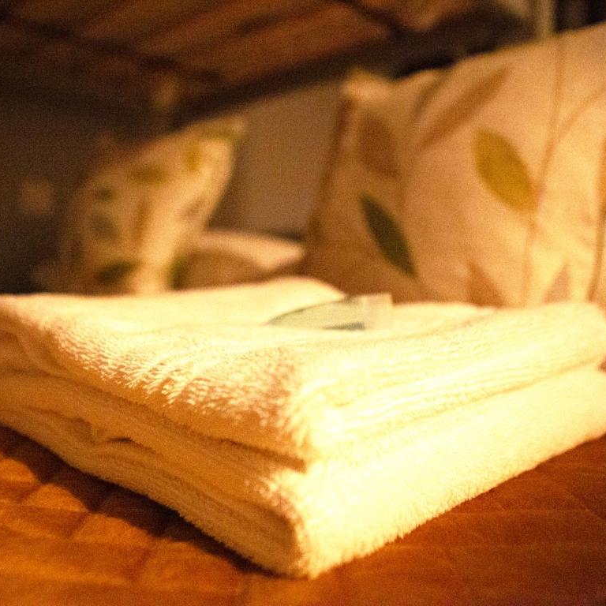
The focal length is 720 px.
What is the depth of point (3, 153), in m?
1.590
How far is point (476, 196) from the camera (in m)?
0.684
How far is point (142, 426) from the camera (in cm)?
41.6
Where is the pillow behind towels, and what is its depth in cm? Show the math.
Location: (146, 211)
Edges: (66, 290), (239, 119)
Span in pixels = sqrt((239 - 66)**2 + (290 - 119)**2) = 243 px
Physical span ~ 37.5 cm
Distance from the camera = focal length * physical span / span in pixels = 720 * 37.5 / 243 = 111.1 cm
